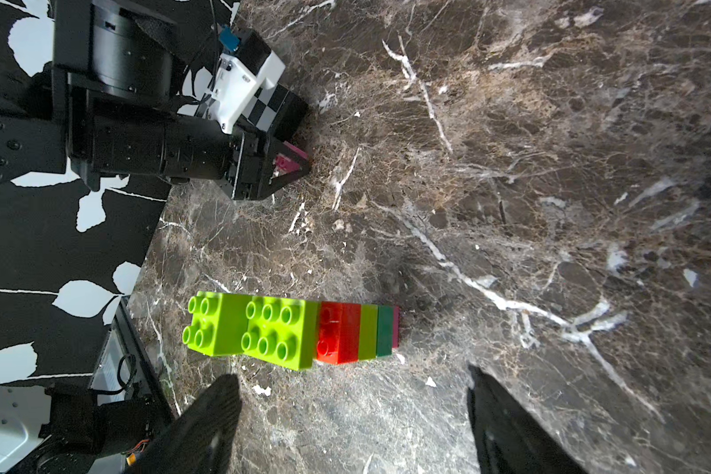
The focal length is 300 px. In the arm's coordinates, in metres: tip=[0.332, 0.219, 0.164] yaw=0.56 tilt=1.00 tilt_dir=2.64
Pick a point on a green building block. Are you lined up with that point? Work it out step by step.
Green building block: pixel (297, 333)
Where the gripper would land if it went straight down: (482, 360)
Error right in the image: about -0.054 m
Error up in the image: about 0.015 m
Image right, in the arm's axes = (cos(yaw), sin(yaw)) = (cos(0.56), sin(0.56)) = (0.847, 0.531)
Image up, in the arm's axes = (-sin(yaw), cos(yaw)) = (-0.531, 0.847)
Move = error right * image right + error up * image up = -0.054 * (0.847, 0.531) + 0.015 * (-0.531, 0.847) = (-0.054, -0.016) m
New position = tip + move = (0.332, 0.219) + (-0.054, -0.016) = (0.278, 0.203) m
Length of the move = sqrt((-0.054)^2 + (-0.016)^2) = 0.056 m
Lined up (within 0.02 m)? 0.056 >= 0.02, so no
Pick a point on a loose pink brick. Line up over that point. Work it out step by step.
Loose pink brick: pixel (288, 161)
Where the gripper would land if it went straight down: (482, 360)
Error right in the image: about -0.175 m
Error up in the image: about 0.188 m
Image right, in the arm's axes = (cos(yaw), sin(yaw)) = (cos(0.56), sin(0.56)) = (0.847, 0.531)
Image up, in the arm's axes = (-sin(yaw), cos(yaw)) = (-0.531, 0.847)
Move = error right * image right + error up * image up = -0.175 * (0.847, 0.531) + 0.188 * (-0.531, 0.847) = (-0.248, 0.066) m
New position = tip + move = (0.332, 0.219) + (-0.248, 0.066) = (0.084, 0.285) m
Length of the move = sqrt((-0.248)^2 + 0.066^2) = 0.257 m
Lined up before moving (within 0.02 m)? 0.257 >= 0.02, so no
